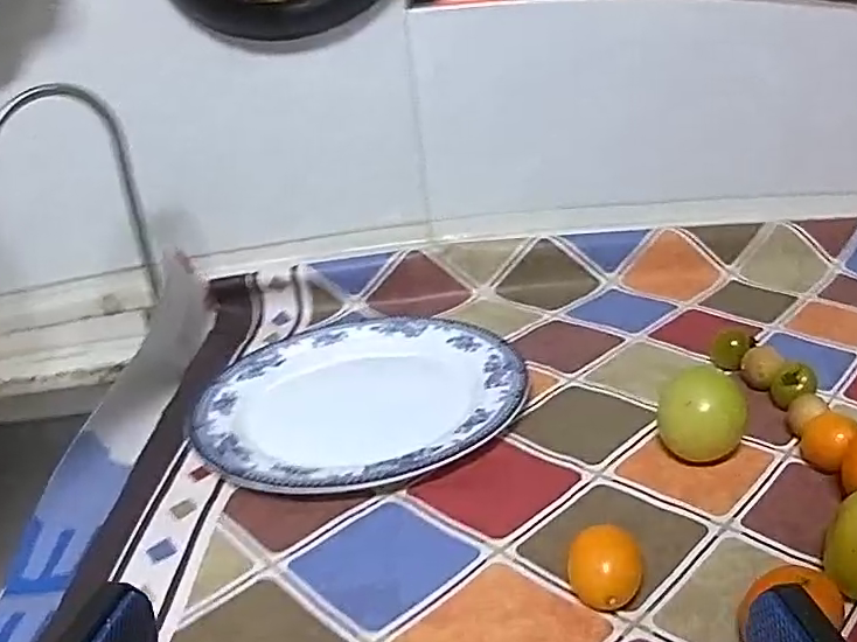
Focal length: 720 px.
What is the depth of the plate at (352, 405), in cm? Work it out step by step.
Physical span ≈ 21.3 cm
Opposite edges: (190, 440), (524, 368)
Span in pixels = sqrt((524 - 190)^2 + (440 - 368)^2) = 342 px
Depth = focal length * physical span / span in pixels = 720 * 21.3 / 342 = 44.8 cm
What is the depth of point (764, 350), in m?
0.420
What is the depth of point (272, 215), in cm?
59.7
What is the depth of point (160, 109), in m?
0.545
